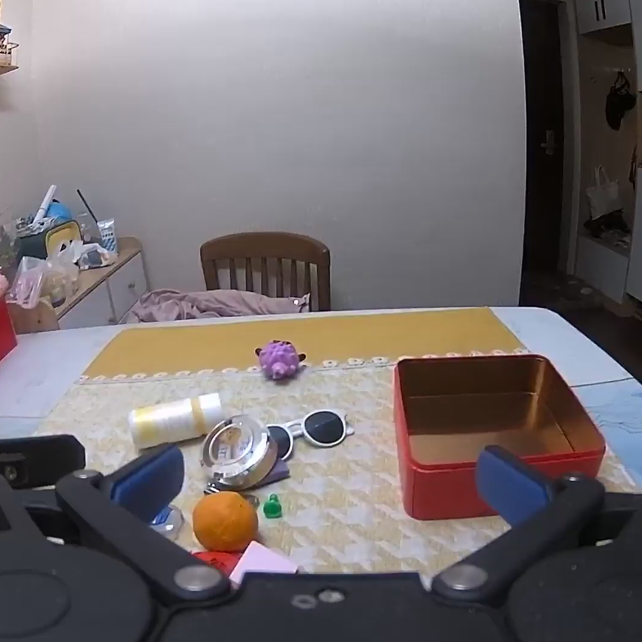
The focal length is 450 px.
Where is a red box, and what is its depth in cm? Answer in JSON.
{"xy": [451, 406], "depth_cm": 50.9}
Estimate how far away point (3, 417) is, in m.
0.534
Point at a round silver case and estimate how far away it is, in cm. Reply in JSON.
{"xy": [239, 453], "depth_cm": 41.1}
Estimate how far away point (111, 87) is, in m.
1.142
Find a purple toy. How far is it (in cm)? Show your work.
Position in the image: (280, 359)
Endpoints: (272, 340), (290, 376)
Size in pixels = √((290 - 272)² + (376 - 340)²) = 40 px
Real size ≈ 5.3 cm
Distance = focal length · real size / size in pixels = 450 · 5.3 / 40 = 59.6 cm
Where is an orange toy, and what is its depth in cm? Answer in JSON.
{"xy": [226, 521], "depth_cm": 32.1}
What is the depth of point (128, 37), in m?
1.078
